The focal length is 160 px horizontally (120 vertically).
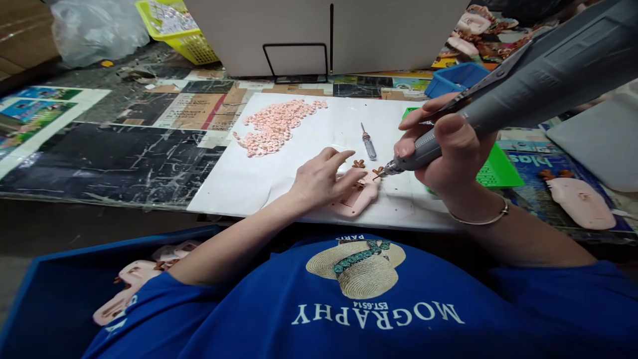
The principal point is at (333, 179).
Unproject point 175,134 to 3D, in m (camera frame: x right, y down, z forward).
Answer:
(-0.356, -0.135, 0.354)

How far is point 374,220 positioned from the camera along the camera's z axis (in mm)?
264

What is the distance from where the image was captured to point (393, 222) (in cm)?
26.6

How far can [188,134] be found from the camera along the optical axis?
1.158 feet

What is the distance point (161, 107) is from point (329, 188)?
52.9 centimetres

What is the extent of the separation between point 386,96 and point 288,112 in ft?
0.857

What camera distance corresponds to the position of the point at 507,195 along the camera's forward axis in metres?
0.294

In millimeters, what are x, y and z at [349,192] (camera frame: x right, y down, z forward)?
(27, 31, 272)

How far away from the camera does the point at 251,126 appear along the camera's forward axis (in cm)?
35.7

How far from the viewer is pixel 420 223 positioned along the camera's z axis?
0.266 m

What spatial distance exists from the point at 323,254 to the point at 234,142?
1.099ft

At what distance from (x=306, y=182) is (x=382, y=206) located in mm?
149

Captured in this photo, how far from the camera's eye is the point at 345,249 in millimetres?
211

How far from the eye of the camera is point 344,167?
1.017 feet

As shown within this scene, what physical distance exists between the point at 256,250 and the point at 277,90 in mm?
489

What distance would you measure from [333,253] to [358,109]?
40.3cm

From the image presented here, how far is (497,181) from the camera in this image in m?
0.292

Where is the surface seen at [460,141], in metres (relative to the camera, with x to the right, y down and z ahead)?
(0.089, -0.035, 0.110)
